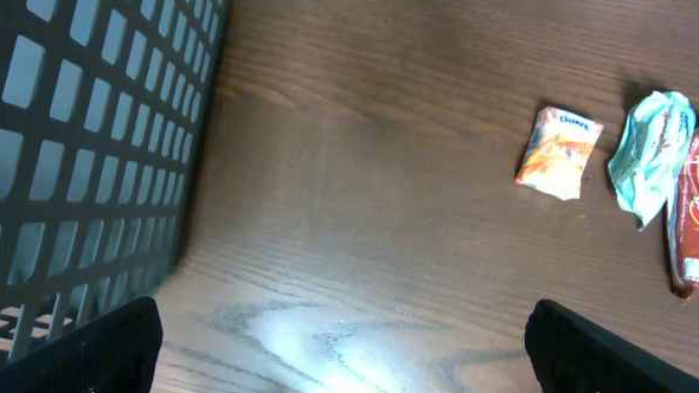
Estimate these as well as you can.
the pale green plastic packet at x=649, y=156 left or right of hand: right
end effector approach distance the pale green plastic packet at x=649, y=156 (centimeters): 23.4
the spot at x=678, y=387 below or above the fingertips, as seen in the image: below
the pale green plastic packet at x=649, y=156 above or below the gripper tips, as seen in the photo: above
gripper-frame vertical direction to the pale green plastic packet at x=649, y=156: down
